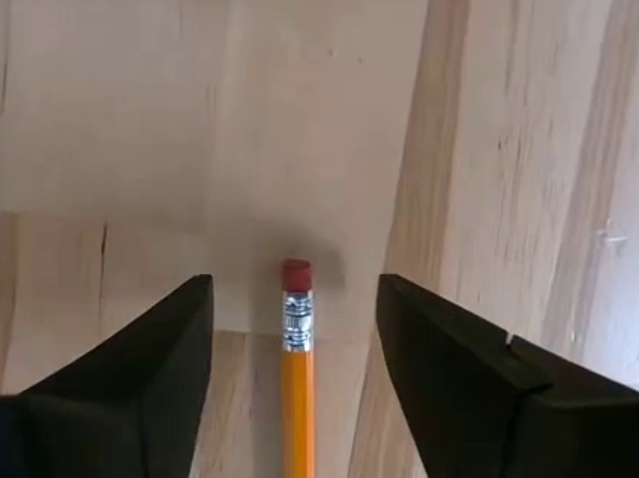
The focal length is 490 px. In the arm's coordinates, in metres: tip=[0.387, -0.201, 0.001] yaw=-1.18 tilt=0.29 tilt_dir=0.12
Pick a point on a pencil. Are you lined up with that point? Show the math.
Pencil: at (296, 273)
Spot straight below the gripper: (302, 288)
Gap right in the image ≈ -0.002 m
Gap up in the image ≈ 0.003 m
Image right, in the arm's axes = (cos(yaw), sin(yaw)) = (cos(-1.18), sin(-1.18)) = (0.381, -0.925)
Image up, in the arm's axes = (-sin(yaw), cos(yaw)) = (0.925, 0.381)
Move = gap right × image right + gap up × image up = -0.002 × (0.381, -0.925) + 0.003 × (0.925, 0.381) = (0.002, 0.003) m
Target = tip + move = (0.387, -0.201) + (0.002, 0.003) = (0.389, -0.198) m
Length of the move = √(0.002² + 0.003²) = 0.004 m
Lined up (within 0.02 m)? 0.004 < 0.02, so yes
